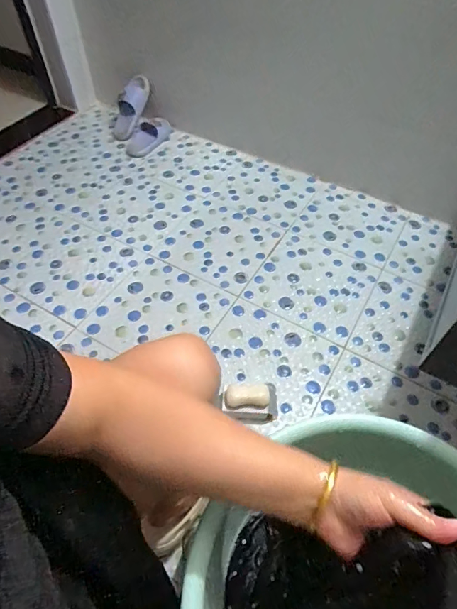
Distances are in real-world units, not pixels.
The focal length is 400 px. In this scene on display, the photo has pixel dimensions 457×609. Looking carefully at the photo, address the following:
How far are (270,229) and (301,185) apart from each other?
26.0 centimetres

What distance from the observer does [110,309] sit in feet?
3.426

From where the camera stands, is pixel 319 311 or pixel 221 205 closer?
pixel 319 311

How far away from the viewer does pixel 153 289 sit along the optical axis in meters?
1.083

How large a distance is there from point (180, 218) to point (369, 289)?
60.3cm

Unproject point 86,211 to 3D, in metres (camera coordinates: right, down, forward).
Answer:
(-0.454, -0.298, 1.289)

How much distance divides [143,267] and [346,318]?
0.562 meters

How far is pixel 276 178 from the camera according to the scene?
1.384m

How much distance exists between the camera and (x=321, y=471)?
13.13 inches

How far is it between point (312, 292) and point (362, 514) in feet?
2.616

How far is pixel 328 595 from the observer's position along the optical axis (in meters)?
0.397

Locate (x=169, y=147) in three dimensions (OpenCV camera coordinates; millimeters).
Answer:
(-220, -581, 1501)

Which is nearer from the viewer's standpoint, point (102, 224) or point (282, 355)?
point (282, 355)

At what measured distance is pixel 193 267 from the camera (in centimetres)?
113.2

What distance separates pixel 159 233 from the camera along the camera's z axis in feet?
3.993

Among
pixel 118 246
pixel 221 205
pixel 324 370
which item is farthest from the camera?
pixel 221 205

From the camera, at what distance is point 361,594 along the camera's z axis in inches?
15.30

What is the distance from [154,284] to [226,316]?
22.2 centimetres

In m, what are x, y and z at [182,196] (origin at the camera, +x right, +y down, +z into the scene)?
(-0.151, -0.354, 1.332)

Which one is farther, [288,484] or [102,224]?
[102,224]

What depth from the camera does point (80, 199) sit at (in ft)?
4.380

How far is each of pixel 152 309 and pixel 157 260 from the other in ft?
0.570

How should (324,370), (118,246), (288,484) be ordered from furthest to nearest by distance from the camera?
1. (118,246)
2. (324,370)
3. (288,484)
